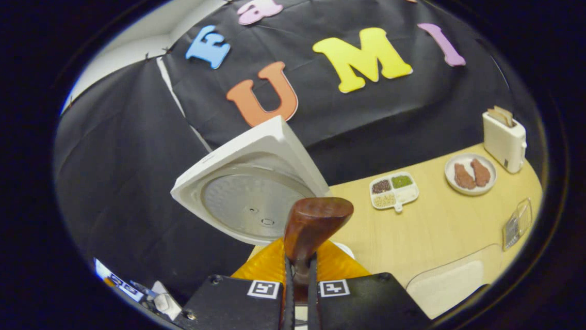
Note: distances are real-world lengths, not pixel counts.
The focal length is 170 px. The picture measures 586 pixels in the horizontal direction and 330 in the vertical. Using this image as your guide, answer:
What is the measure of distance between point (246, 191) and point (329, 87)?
1.959 ft

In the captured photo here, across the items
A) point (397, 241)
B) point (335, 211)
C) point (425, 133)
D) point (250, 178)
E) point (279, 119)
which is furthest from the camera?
point (425, 133)

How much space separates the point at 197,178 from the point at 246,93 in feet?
2.035

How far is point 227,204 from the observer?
21.5 centimetres

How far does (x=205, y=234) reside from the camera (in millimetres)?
914

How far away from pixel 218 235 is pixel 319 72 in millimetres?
1252

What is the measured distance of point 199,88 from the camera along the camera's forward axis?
629 mm

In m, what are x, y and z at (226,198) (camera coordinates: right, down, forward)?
(-0.090, 0.050, 0.207)

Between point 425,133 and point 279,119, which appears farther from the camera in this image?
point 425,133

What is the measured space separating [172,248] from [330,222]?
3.572 feet

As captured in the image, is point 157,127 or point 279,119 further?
point 157,127

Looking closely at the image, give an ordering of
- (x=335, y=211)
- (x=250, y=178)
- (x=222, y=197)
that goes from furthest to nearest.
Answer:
(x=222, y=197)
(x=250, y=178)
(x=335, y=211)

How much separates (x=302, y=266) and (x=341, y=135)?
644 mm

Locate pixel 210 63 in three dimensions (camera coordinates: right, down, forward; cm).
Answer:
(-39.5, -55.5, 57.8)

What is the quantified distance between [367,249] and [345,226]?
0.396 ft

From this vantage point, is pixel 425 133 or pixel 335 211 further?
pixel 425 133

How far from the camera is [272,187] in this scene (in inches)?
7.36

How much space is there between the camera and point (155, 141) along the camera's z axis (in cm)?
70.2

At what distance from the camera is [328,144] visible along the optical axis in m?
0.698

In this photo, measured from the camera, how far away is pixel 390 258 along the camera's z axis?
0.936 ft

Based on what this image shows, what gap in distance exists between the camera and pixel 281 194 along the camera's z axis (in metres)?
0.195

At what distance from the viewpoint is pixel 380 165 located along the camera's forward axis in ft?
2.208

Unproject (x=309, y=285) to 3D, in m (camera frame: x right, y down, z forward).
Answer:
(0.009, 0.073, 0.066)
